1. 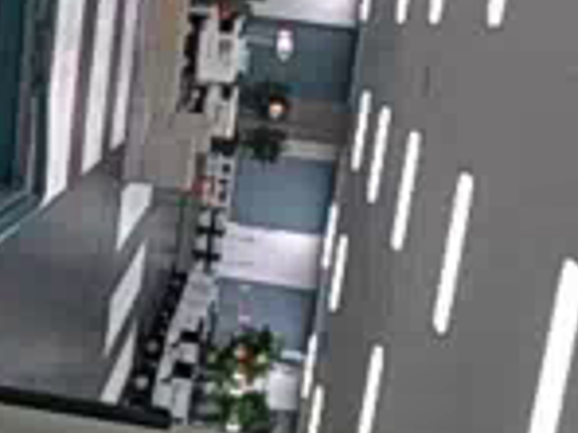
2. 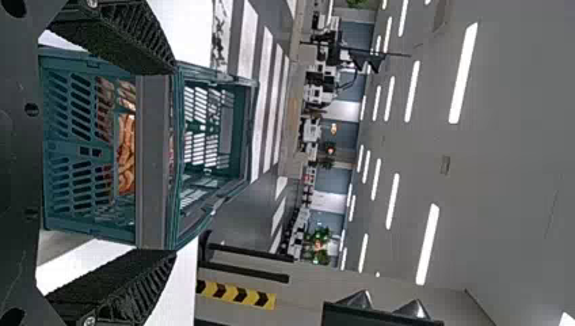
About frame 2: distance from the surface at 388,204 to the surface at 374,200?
That's roughly 1.34 m.
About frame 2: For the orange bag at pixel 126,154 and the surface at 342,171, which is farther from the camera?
The surface at 342,171 lies farther out.
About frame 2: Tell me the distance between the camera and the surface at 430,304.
The depth is 2.70 m.
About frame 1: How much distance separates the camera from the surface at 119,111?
About 6.13 m from the camera.
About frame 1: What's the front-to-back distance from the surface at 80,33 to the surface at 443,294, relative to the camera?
Looks like 2.44 m.
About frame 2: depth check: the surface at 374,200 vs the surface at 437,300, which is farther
The surface at 374,200 is the more distant one.
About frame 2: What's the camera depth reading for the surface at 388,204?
The surface at 388,204 sits about 6.83 m away.
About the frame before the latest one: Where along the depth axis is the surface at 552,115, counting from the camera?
The camera is 5.05 m from the surface at 552,115.
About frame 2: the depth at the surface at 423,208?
Estimated at 4.58 m.
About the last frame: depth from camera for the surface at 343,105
Around 11.75 m.
